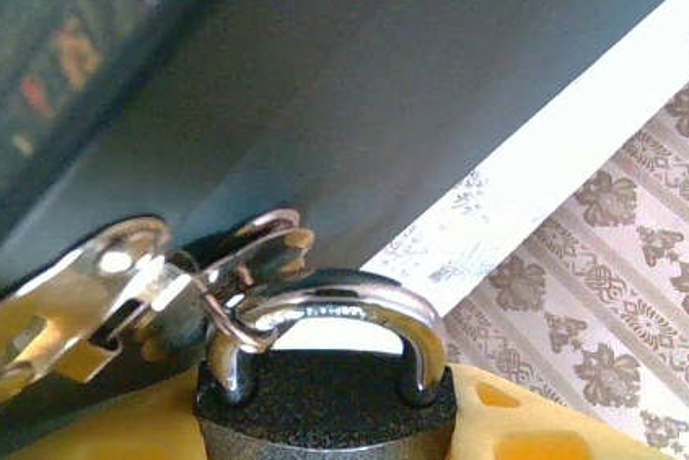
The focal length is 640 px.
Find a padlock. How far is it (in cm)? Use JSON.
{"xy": [313, 433], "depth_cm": 7.1}
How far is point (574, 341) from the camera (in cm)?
71.2
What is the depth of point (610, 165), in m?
0.737
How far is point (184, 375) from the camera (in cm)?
8.8
